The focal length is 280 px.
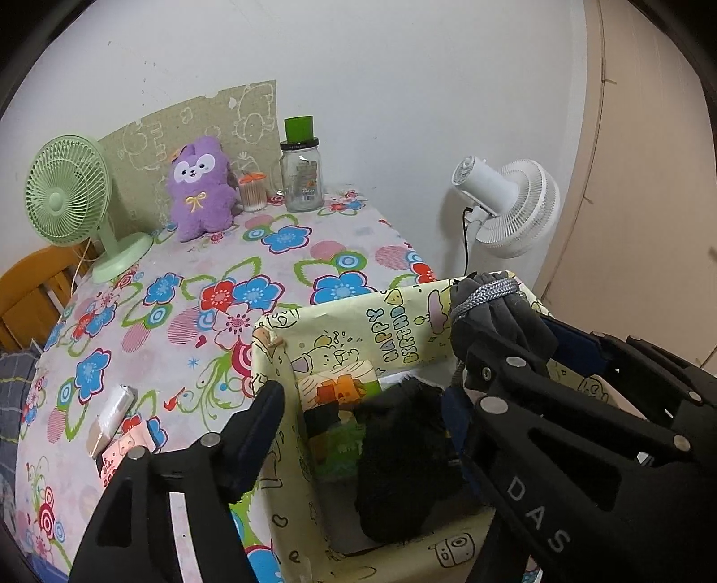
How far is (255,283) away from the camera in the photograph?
1.121 feet

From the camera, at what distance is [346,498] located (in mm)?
158

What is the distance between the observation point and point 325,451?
0.146 m

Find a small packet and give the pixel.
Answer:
(112, 415)

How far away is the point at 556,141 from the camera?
0.653 metres

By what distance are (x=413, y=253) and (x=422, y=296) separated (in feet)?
0.736

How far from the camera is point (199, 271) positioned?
366 mm

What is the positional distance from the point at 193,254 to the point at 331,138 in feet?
1.283

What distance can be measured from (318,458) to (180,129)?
0.646m

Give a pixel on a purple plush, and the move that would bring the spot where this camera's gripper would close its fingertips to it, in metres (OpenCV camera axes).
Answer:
[200, 189], offset (-0.298, -0.264, 0.278)

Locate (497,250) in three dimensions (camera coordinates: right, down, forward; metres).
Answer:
(0.340, -0.155, 0.616)

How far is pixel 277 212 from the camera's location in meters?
0.504

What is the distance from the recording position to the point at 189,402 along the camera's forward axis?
21.5 cm

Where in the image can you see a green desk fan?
(72, 197)

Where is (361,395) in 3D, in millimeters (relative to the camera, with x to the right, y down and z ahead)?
(0, 51, 166)

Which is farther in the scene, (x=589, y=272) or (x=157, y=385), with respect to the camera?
(x=589, y=272)

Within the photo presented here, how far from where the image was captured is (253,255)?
38.9 cm

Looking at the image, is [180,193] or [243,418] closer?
[243,418]

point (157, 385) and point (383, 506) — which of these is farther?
point (157, 385)

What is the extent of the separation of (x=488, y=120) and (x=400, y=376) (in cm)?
77.1

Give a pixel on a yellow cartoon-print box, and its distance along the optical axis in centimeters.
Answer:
(359, 321), 17.4 centimeters
